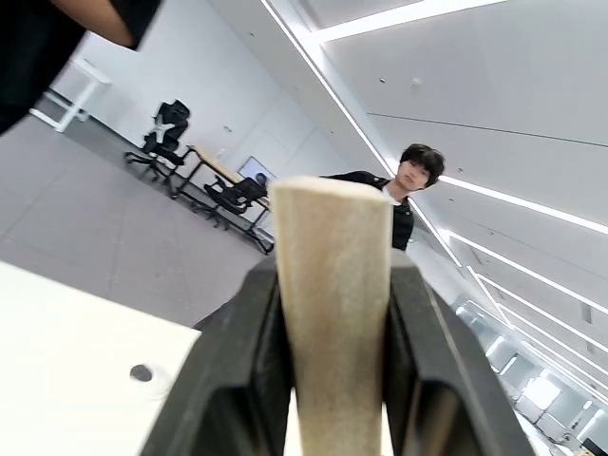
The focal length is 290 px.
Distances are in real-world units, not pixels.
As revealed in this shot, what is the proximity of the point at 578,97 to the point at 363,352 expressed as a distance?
2744 millimetres

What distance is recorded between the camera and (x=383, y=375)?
0.231ft

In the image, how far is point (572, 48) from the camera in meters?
1.71

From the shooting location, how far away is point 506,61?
205.2cm

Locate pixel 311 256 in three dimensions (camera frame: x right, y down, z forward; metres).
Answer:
(-0.001, 0.003, 0.061)

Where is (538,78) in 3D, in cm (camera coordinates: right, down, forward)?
(156.0, -115.1, 199.8)

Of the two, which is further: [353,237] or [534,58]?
[534,58]

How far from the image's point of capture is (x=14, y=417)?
0.24 meters

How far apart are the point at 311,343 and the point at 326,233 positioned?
0.089 feet

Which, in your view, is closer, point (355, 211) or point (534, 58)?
point (355, 211)

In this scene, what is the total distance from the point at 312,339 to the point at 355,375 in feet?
0.05

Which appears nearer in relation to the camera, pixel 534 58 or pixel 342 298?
pixel 342 298

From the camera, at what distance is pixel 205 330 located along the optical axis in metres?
0.06

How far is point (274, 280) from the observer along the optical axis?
0.234ft

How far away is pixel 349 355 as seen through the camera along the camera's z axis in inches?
2.68

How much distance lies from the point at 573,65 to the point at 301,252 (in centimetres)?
262.4

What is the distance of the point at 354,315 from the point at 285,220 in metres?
0.03

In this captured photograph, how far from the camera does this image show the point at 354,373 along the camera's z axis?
6.9 centimetres

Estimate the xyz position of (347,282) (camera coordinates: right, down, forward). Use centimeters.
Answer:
(0.7, 0.9, 6.3)

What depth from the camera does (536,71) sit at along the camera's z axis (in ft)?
6.47
